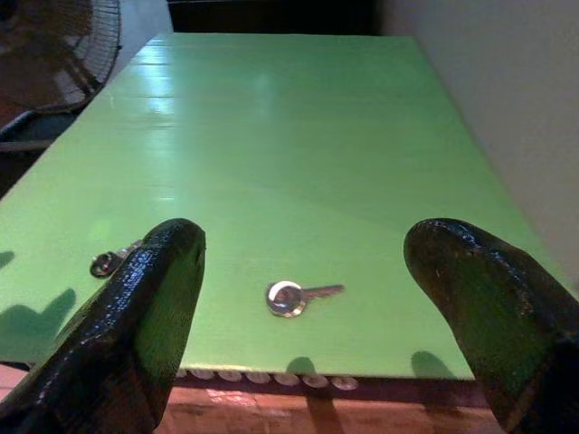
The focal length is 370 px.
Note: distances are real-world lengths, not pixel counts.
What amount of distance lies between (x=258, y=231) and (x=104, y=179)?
171mm

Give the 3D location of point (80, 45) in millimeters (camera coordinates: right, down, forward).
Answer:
(-470, -382, 806)

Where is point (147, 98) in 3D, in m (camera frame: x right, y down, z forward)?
(-0.187, -0.154, 0.472)

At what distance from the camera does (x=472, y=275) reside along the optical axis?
0.08 m

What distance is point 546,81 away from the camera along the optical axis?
270 mm

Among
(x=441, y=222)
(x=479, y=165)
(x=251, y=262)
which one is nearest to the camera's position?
(x=441, y=222)

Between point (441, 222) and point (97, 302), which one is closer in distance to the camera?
point (97, 302)

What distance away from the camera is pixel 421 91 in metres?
0.46

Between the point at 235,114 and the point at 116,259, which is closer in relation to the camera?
the point at 116,259

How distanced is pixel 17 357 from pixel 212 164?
212 mm

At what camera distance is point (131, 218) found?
1.002 ft

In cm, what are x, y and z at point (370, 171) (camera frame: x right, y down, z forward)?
(7.4, -4.2, 33.9)

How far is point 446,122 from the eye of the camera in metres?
0.40

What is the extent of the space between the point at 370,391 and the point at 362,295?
5.8 centimetres

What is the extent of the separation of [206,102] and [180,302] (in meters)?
0.42

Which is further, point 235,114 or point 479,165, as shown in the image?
point 235,114

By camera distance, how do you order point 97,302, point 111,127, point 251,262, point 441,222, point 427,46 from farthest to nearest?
point 427,46
point 111,127
point 251,262
point 441,222
point 97,302

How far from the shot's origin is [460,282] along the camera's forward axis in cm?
8.2

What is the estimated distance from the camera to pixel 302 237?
0.28 m

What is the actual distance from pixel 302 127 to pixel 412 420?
0.29 meters

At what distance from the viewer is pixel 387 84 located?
18.68 inches

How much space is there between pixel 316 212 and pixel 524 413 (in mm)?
241

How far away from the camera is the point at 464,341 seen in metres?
0.08
